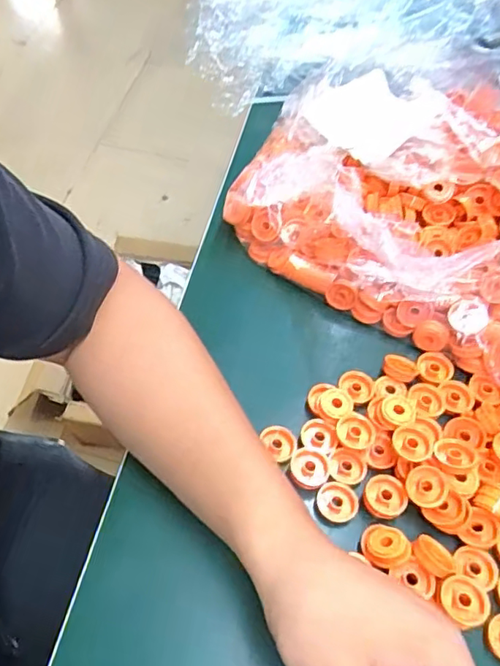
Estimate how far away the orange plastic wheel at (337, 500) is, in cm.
36.2
